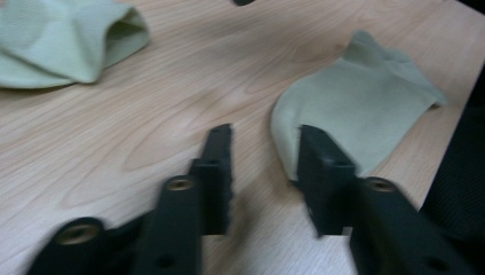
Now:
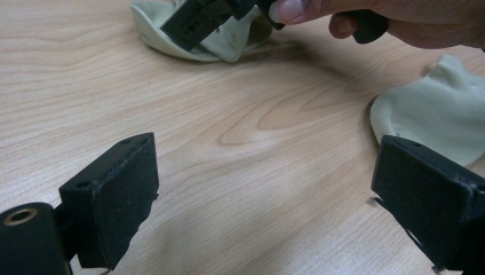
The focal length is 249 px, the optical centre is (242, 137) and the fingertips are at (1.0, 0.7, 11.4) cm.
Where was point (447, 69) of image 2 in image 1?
[359, 46]
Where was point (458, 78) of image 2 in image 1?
[370, 55]
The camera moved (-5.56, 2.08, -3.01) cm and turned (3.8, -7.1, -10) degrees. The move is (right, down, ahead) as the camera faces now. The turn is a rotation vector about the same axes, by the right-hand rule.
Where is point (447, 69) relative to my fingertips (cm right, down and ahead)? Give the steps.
Match in image 1: (359, 46)
Lens distortion: small
Without the rotation = (359, 46) rotated by (-3.8, 7.1, 10) degrees = (410, 84)
Parallax in x = 410 - 447 = -37 px
Pixels from centre = 410 - 242 = 168 px
Depth = (focal length · move right - pixels from centre · move ahead) / parallax = (249 · (-5.56) - 168 · (-3.01)) / (-37) = (-1384.44 - (-505.68)) / (-37) = -878.76 / (-37) = 23.8 cm
Right of the camera ≈ 19.9 cm
Down from the camera ≈ -6.7 cm
From the fingertips = (right, down, depth) - fingertips = (19.9, -6.7, 23.8) - (1.0, 0.7, 11.4) = (18.9, -7.4, 12.4) cm
Is that point where the fingertips would close? no
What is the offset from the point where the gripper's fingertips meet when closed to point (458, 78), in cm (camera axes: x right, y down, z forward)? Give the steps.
Match in image 1: (370, 55)
Lens distortion: small
Without the rotation = (370, 55) rotated by (-3.8, 7.1, 10) degrees = (421, 95)
Parallax in x = 421 - 458 = -37 px
Pixels from centre = 421 - 242 = 179 px
Depth = (focal length · move right - pixels from centre · move ahead) / parallax = (249 · (-5.56) - 179 · (-3.01)) / (-37) = (-1384.44 - (-538.79)) / (-37) = -845.65 / (-37) = 22.9 cm
Right of the camera ≈ 20.1 cm
Down from the camera ≈ -5.5 cm
From the fingertips = (right, down, depth) - fingertips = (20.1, -5.5, 22.9) - (1.0, 0.7, 11.4) = (19.1, -6.2, 11.5) cm
Is that point where the fingertips would close? no
